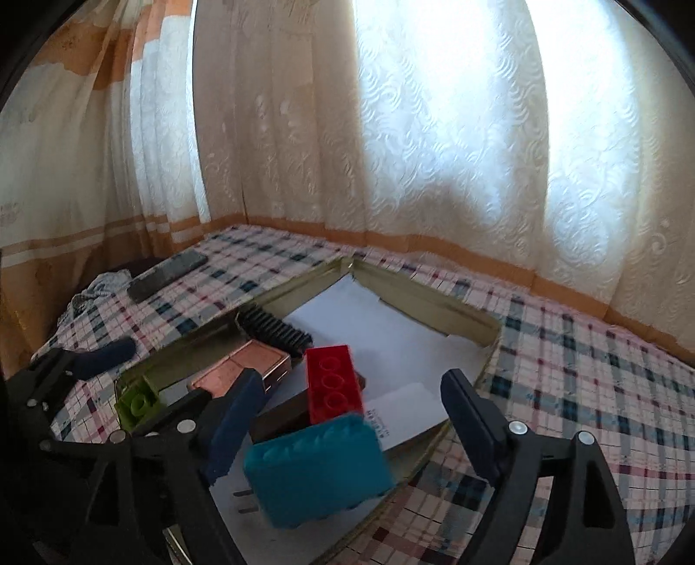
I need the depth offset of the point at (435, 183) relative to the shallow box located at (433, 305), please.
=> 0.10m.
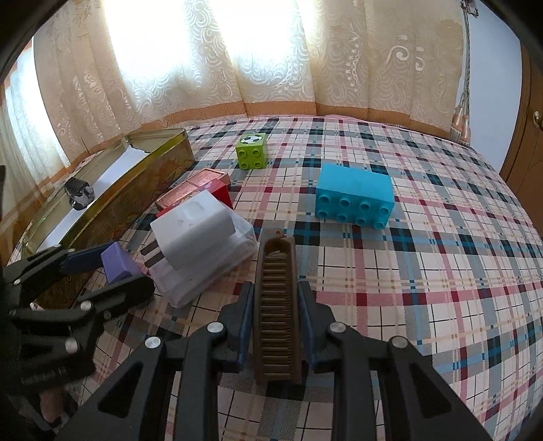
I need the depth offset of the point at (319, 287) relative to the point at (299, 308), please.
=> 0.03m.
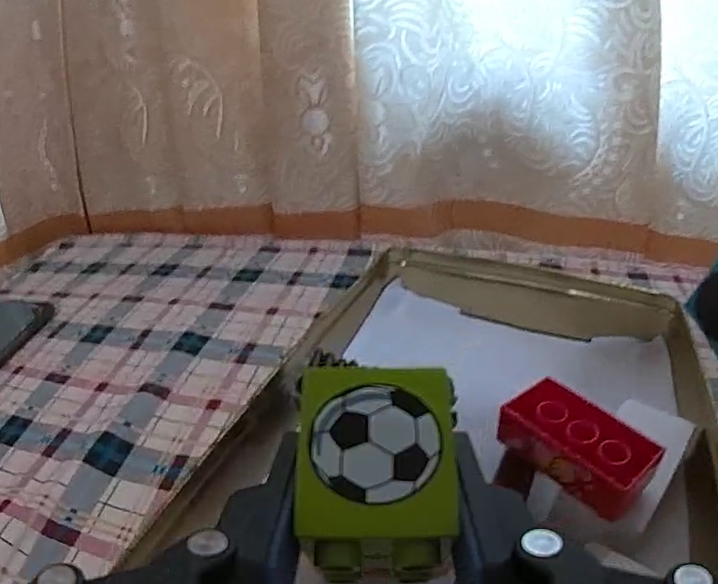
I need the depth offset of the checked cloth located at (16, 458) relative to the red brick located at (581, 446), please.
=> 0.06m.
